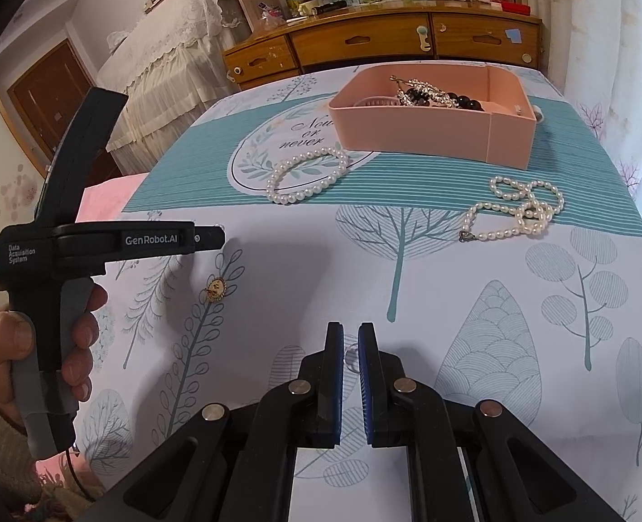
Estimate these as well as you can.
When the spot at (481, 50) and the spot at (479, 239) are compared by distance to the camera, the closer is the spot at (479, 239).
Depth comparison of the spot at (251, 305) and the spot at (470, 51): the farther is the spot at (470, 51).
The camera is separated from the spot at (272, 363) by 15.6 cm.
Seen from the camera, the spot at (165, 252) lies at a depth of 14.8 cm.
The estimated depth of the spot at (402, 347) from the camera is 13.8 cm.
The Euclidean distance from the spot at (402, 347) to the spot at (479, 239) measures 8.5 cm.
